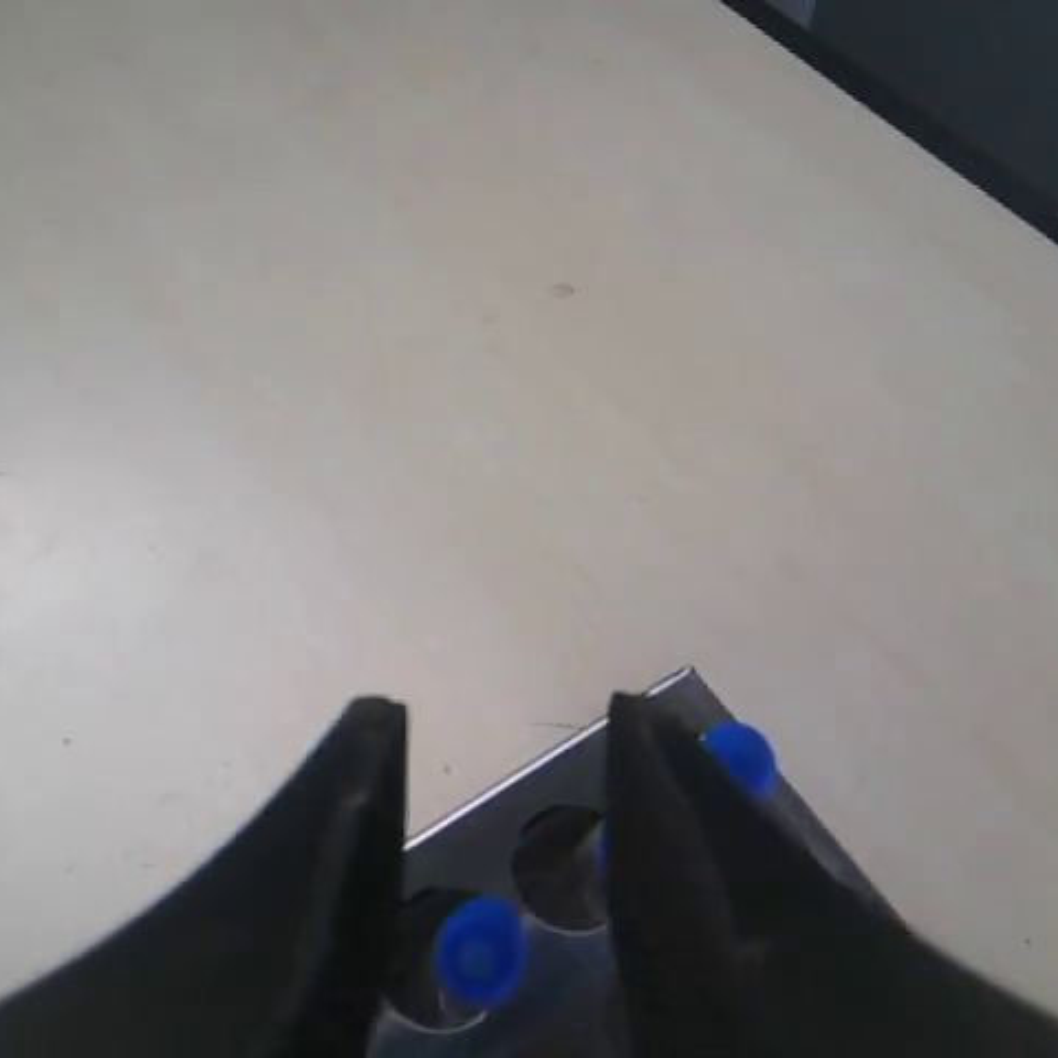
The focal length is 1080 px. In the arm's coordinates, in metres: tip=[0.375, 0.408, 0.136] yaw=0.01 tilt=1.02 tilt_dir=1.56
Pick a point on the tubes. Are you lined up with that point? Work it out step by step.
Tubes: at (479, 951)
Spot straight below the gripper: (496, 881)
Offset right in the image ≈ -0.002 m
Offset up in the image ≈ -0.008 m
Image right, in the arm's axes = (cos(yaw), sin(yaw)) = (cos(0.01), sin(0.01)) = (1.000, 0.010)
Image up, in the arm's axes = (-sin(yaw), cos(yaw)) = (-0.010, 1.000)
Move = offset right × image right + offset up × image up = -0.002 × (1.000, 0.010) + (-0.008) × (-0.010, 1.000) = (-0.002, -0.008) m
Target = tip + move = (0.375, 0.408) + (-0.002, -0.008) = (0.373, 0.400) m
Length of the move = √((-0.002)² + (-0.008)²) = 0.008 m
Lined up (within 0.02 m)? 0.008 < 0.02, so yes
